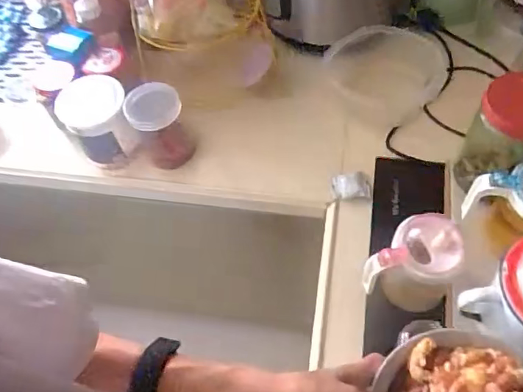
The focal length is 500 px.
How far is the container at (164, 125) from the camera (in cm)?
76.0
